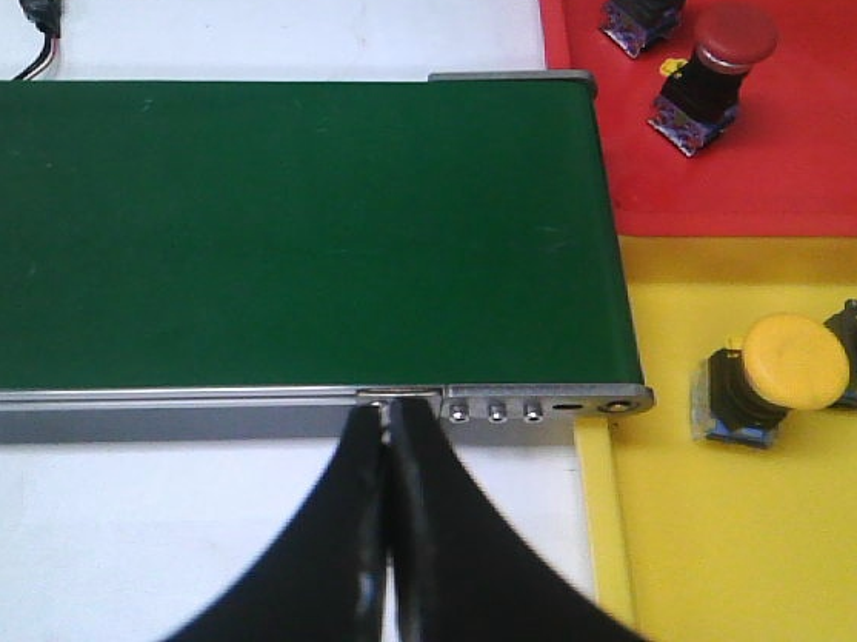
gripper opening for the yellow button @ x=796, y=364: 1.4 in
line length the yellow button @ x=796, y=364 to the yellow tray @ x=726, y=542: 3.6 in
